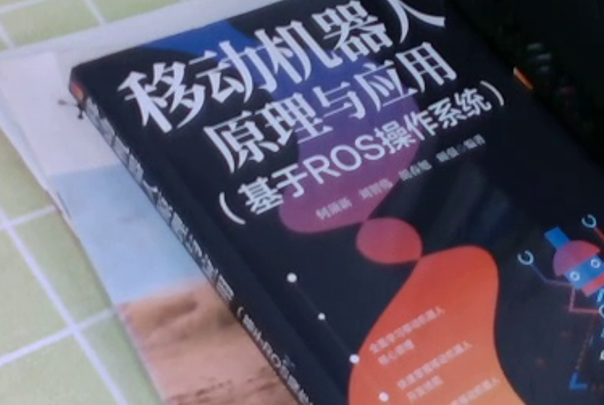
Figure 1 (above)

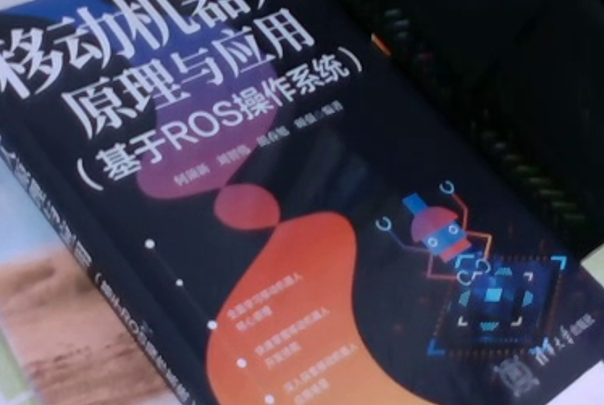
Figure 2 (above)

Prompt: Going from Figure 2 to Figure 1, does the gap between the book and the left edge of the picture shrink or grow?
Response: grow

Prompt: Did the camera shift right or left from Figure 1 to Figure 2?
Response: right

